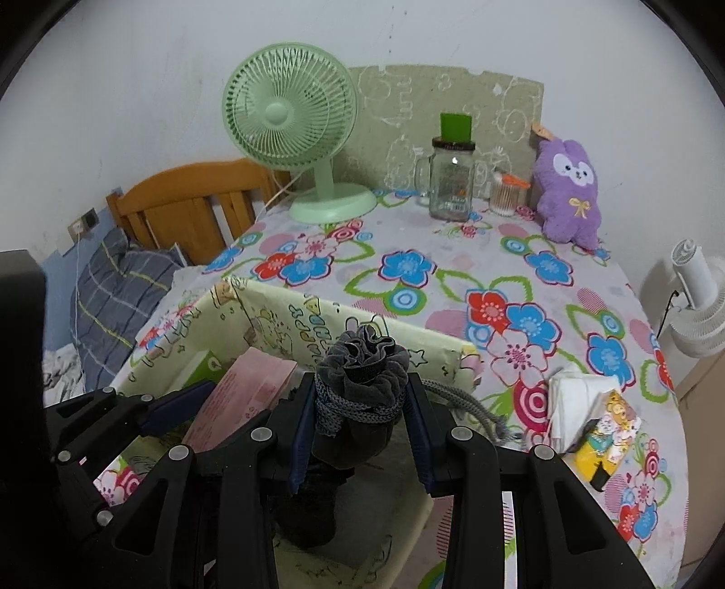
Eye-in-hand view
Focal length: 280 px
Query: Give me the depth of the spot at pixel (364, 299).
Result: 320 millimetres
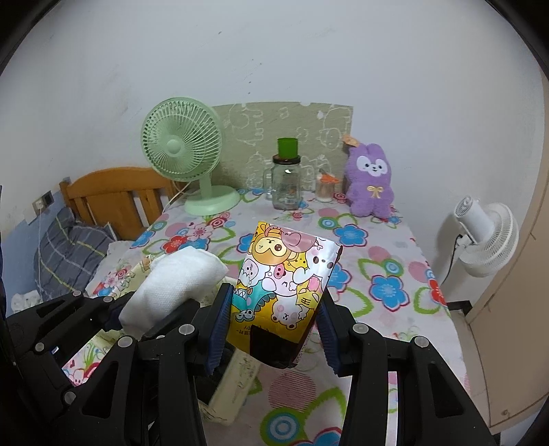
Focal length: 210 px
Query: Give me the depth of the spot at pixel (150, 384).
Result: 61 millimetres
